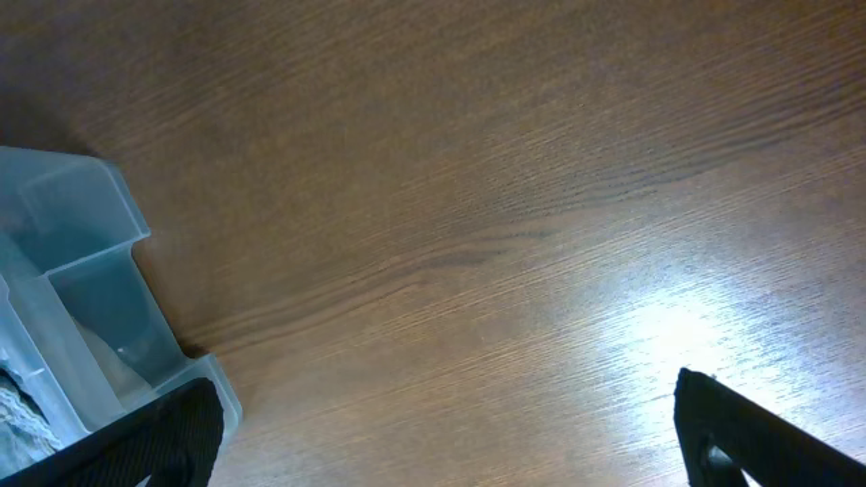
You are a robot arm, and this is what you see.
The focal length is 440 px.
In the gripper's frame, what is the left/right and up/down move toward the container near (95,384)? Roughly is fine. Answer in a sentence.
To line the gripper up with the container near (95,384) in its own frame, it should move 18 cm left and 10 cm down.
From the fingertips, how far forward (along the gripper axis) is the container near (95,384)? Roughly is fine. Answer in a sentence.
For the fingertips to be even with the container, the arm must advance 11 cm.
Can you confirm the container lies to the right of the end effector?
nope
